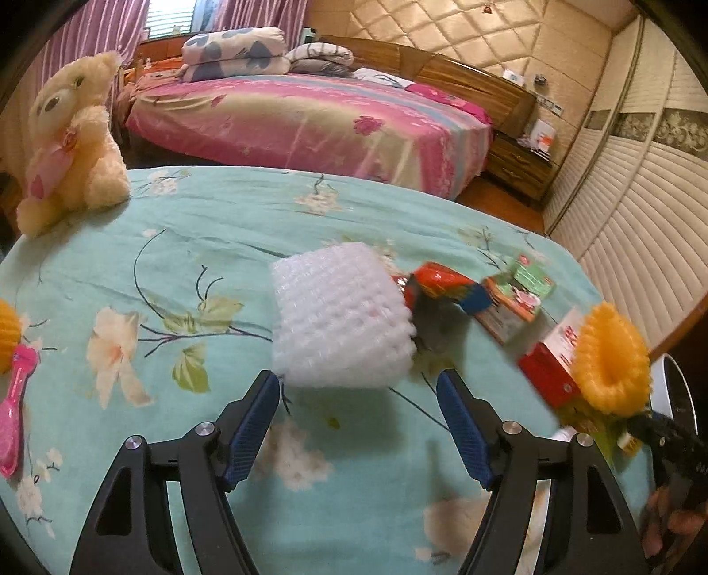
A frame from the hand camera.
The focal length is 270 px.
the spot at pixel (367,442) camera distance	11.6 cm
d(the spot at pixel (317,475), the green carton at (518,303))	15.4 cm
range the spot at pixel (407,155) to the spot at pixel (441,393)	46.5 cm
